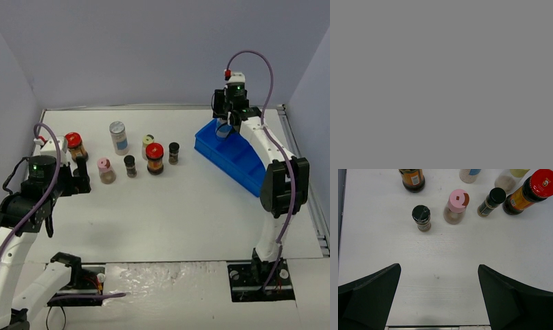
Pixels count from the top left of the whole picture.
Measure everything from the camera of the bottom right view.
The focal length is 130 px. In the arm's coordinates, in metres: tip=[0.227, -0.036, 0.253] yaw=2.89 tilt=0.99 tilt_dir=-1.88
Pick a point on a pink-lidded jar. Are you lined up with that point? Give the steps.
Pink-lidded jar: pixel (455, 206)
Going straight down, the gripper lands at: (435, 266)
Offset right in the picture ≈ 0.042 m
Offset up in the picture ≈ 0.135 m
Picture right, in the arm's axes = (cos(yaw), sin(yaw)) = (cos(2.89), sin(2.89)) = (-0.969, 0.249)
Picture up, in the arm's axes = (-sin(yaw), cos(yaw)) = (-0.249, -0.969)
Move = offset right × picture right + offset up × picture up = 0.042 × (-0.969, 0.249) + 0.135 × (-0.249, -0.969) = (-0.074, -0.120) m
Goal = tip + move = (0.227, -0.036) + (-0.074, -0.120) = (0.153, -0.156) m
Distance to move = √((-0.074)² + (-0.120)²) = 0.141 m
Lined up (within 0.02 m)? 0.141 ≥ 0.02, so no
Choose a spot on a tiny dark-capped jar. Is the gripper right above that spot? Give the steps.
Tiny dark-capped jar: pixel (421, 217)
Going straight down, the gripper lands at: (435, 266)
Offset right in the picture ≈ -0.033 m
Offset up in the picture ≈ 0.106 m
Picture right, in the arm's axes = (cos(yaw), sin(yaw)) = (cos(2.89), sin(2.89)) = (-0.969, 0.249)
Picture up, in the arm's axes = (-sin(yaw), cos(yaw)) = (-0.249, -0.969)
Move = offset right × picture right + offset up × picture up = -0.033 × (-0.969, 0.249) + 0.106 × (-0.249, -0.969) = (0.006, -0.111) m
Goal = tip + move = (0.227, -0.036) + (0.006, -0.111) = (0.233, -0.147) m
Distance to move = √(0.006² + (-0.111)²) = 0.111 m
Lined up (within 0.02 m)? 0.111 ≥ 0.02, so no
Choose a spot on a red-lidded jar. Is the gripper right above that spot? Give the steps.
Red-lidded jar: pixel (529, 192)
Going straight down, the gripper lands at: (435, 266)
Offset right in the picture ≈ 0.211 m
Offset up in the picture ≈ 0.170 m
Picture right, in the arm's axes = (cos(yaw), sin(yaw)) = (cos(2.89), sin(2.89)) = (-0.969, 0.249)
Picture up, in the arm's axes = (-sin(yaw), cos(yaw)) = (-0.249, -0.969)
Move = offset right × picture right + offset up × picture up = 0.211 × (-0.969, 0.249) + 0.170 × (-0.249, -0.969) = (-0.247, -0.112) m
Goal = tip + move = (0.227, -0.036) + (-0.247, -0.112) = (-0.020, -0.148) m
Distance to move = √((-0.247)² + (-0.112)²) = 0.271 m
Lined up (within 0.02 m)? 0.271 ≥ 0.02, so no
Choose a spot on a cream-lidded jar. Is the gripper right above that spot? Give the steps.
Cream-lidded jar: pixel (512, 175)
Going straight down, the gripper lands at: (435, 266)
Offset right in the picture ≈ 0.199 m
Offset up in the picture ≈ 0.240 m
Picture right, in the arm's axes = (cos(yaw), sin(yaw)) = (cos(2.89), sin(2.89)) = (-0.969, 0.249)
Picture up, in the arm's axes = (-sin(yaw), cos(yaw)) = (-0.249, -0.969)
Move = offset right × picture right + offset up × picture up = 0.199 × (-0.969, 0.249) + 0.240 × (-0.249, -0.969) = (-0.253, -0.183) m
Goal = tip + move = (0.227, -0.036) + (-0.253, -0.183) = (-0.026, -0.219) m
Distance to move = √((-0.253)² + (-0.183)²) = 0.312 m
Lined up (within 0.02 m)? 0.312 ≥ 0.02, so no
